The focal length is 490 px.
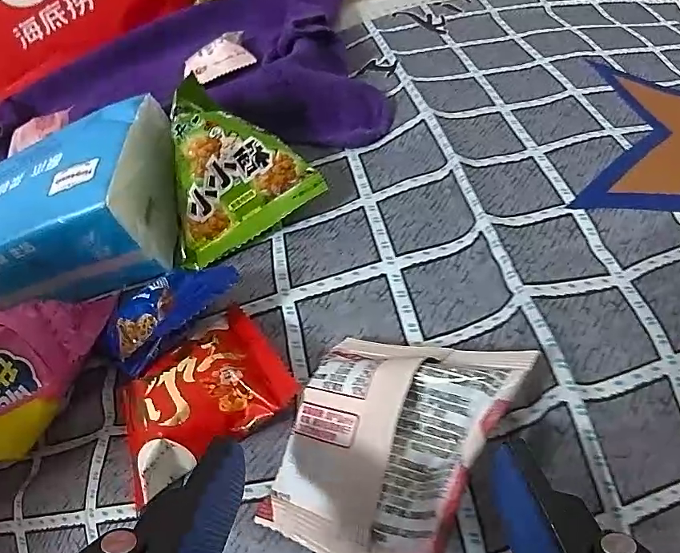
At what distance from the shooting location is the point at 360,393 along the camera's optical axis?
13.0 cm

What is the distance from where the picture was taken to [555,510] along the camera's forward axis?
7.7 centimetres

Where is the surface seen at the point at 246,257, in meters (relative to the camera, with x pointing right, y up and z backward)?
(-0.041, 0.008, -0.213)

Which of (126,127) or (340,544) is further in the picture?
(126,127)

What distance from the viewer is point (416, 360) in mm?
129

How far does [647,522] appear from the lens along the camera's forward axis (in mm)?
102

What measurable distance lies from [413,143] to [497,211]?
5.9 centimetres

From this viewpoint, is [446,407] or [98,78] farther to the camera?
[98,78]

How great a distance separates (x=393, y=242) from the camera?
196mm

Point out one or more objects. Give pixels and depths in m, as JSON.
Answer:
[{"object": "red packet", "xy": [207, 393], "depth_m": 0.150}, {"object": "small blue packet", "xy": [155, 312], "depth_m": 0.172}, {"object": "green packet", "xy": [231, 176], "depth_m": 0.206}]

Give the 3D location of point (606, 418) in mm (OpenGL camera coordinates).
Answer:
(77, -40, -124)

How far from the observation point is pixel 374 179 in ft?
0.72

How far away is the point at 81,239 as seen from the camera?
7.48 inches

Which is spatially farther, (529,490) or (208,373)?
(208,373)

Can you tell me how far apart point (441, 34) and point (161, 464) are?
291 mm

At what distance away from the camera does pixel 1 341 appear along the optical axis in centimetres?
15.0

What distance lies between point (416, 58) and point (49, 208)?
0.22m

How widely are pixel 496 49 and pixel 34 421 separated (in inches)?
12.03
